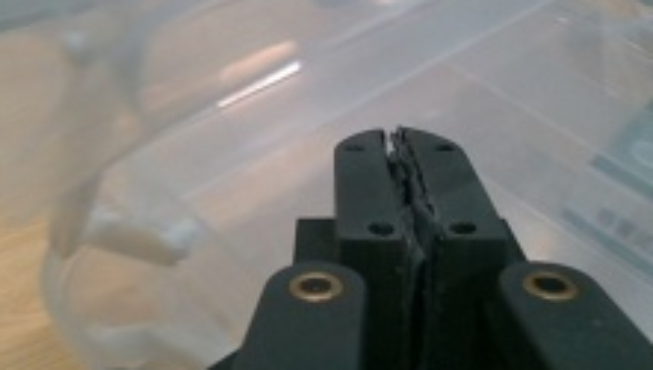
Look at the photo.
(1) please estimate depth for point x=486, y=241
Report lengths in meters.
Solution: From where the picture was taken, point x=486, y=241 is about 0.081 meters away.
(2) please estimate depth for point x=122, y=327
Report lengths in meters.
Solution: From where the picture was taken, point x=122, y=327 is about 0.298 meters away.
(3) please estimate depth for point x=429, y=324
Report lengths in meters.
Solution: From where the picture was taken, point x=429, y=324 is about 0.085 meters away.
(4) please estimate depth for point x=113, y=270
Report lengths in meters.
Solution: From where the picture was taken, point x=113, y=270 is about 0.322 meters away.
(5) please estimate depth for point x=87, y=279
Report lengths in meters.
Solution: From where the picture was taken, point x=87, y=279 is about 0.320 meters away.
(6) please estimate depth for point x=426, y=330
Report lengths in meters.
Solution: From where the picture was taken, point x=426, y=330 is about 0.086 meters away.
